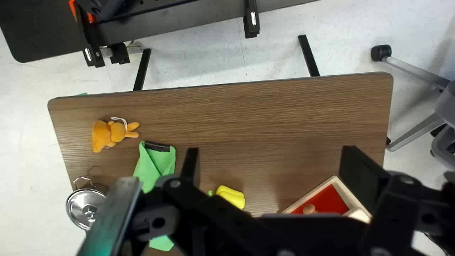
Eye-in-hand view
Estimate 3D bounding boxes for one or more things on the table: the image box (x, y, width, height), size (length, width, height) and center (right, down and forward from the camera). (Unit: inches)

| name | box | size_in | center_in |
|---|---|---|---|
| orange plush toy | [92, 117, 48, 36] | [3.6, 2.1, 0.9] | [-8.6, 0.3, 19.8] |

